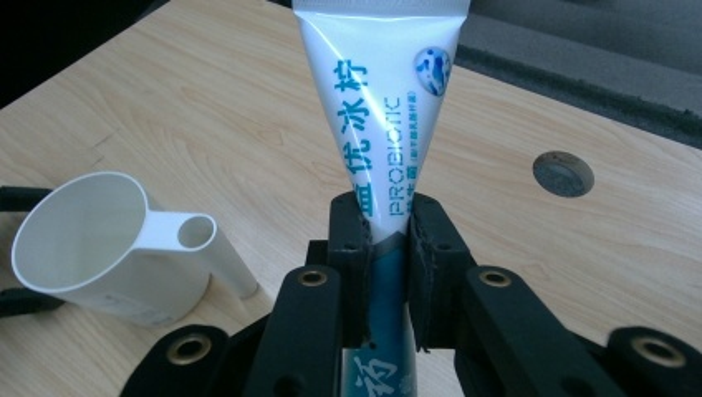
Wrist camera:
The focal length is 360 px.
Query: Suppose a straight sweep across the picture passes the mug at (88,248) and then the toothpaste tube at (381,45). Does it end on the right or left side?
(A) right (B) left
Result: (A) right
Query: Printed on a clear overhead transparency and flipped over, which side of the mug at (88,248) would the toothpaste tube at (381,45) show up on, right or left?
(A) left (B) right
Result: (A) left
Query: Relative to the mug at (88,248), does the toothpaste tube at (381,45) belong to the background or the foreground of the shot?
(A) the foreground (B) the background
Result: (A) the foreground
